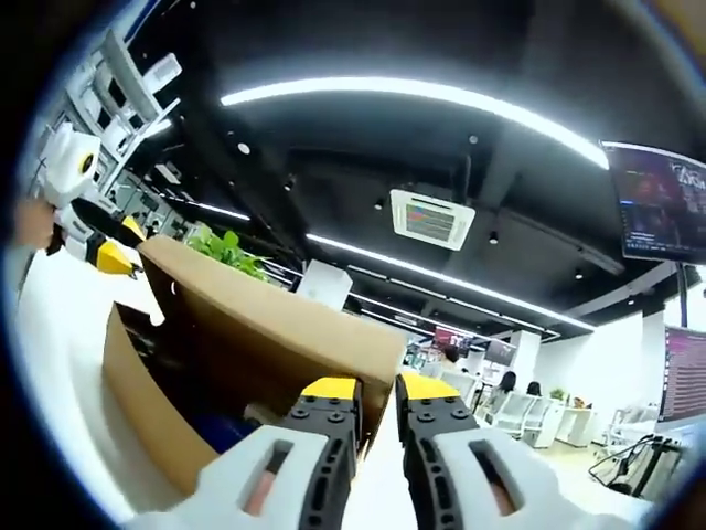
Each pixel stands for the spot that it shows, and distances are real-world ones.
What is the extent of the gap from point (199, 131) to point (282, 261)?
348.8 cm

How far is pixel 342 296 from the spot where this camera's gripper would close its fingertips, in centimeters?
523.0

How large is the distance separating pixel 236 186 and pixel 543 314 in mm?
6438

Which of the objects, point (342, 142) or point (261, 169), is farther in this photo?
point (261, 169)

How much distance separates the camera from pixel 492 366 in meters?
3.152

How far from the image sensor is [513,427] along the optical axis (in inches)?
74.34

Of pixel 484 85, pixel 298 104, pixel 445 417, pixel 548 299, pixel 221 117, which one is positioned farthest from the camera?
pixel 548 299

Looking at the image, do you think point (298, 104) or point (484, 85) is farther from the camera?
point (298, 104)

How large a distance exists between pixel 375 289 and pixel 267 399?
521.6 cm

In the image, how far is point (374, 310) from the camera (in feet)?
17.638

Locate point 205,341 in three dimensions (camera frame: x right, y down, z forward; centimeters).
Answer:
(-21.7, 9.5, 23.6)

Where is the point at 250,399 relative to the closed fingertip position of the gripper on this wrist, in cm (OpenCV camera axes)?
(-15.4, 9.8, 8.8)

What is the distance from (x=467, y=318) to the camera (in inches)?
198.35

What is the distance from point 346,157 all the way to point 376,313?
3.727m

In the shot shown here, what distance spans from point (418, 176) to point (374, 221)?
3.744 ft

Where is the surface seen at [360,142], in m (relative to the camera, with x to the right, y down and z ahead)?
(-0.125, -1.346, 2.221)

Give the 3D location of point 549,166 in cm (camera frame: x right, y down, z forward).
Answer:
(169.3, -98.0, 156.4)

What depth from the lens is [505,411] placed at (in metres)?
1.991

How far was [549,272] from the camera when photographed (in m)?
2.719

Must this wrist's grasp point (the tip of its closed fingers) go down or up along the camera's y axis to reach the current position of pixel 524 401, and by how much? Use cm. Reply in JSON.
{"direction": "down", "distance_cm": 149.8}

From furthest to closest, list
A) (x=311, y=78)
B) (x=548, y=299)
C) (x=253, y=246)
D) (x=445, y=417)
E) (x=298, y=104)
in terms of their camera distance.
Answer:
(x=253, y=246)
(x=548, y=299)
(x=298, y=104)
(x=311, y=78)
(x=445, y=417)

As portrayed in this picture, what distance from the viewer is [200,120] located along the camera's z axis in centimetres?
224.7

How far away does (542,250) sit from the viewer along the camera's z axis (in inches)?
97.07

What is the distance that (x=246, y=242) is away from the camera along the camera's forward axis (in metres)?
4.977

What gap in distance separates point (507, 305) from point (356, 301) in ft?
11.099

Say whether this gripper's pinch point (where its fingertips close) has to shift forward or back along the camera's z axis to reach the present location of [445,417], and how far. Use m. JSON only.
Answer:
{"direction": "back", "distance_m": 0.061}

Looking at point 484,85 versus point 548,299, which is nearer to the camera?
point 484,85
